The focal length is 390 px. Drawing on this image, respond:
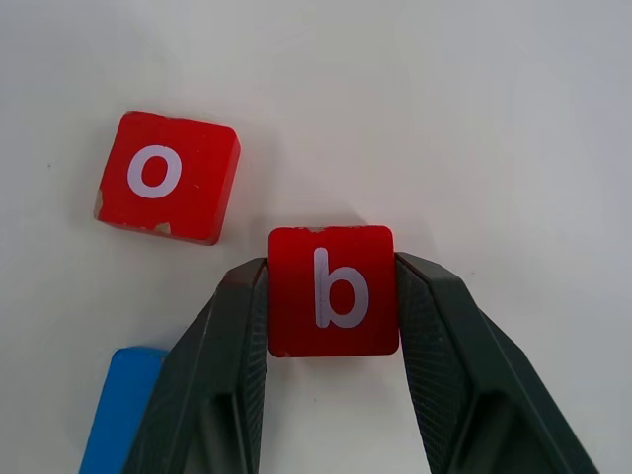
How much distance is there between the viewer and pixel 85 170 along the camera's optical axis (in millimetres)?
113

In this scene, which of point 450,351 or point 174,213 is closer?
point 450,351

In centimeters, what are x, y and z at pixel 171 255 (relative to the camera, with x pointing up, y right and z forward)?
(-0.5, -3.9, 11.0)

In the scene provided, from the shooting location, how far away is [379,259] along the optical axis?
0.096m

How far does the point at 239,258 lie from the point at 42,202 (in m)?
0.059

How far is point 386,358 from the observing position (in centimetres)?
10.9

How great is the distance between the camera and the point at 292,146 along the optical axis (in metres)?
0.117

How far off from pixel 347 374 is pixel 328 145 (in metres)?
0.066

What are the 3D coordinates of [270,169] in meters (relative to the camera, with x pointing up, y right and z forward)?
(0.020, -0.012, 0.116)

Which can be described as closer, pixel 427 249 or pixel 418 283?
pixel 418 283

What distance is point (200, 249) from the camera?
0.363 feet

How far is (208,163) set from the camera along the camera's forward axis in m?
0.103

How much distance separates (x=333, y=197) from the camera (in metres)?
0.116

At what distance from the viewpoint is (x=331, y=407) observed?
0.340 ft

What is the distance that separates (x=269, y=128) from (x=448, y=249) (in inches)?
2.53

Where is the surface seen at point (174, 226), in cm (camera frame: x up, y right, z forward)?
(0.3, -3.5, 9.9)

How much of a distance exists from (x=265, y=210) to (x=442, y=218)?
0.053m

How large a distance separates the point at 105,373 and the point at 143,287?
24 mm

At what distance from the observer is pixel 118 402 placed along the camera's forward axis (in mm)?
93

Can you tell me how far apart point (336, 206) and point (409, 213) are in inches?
0.86

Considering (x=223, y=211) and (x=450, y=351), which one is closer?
(x=450, y=351)
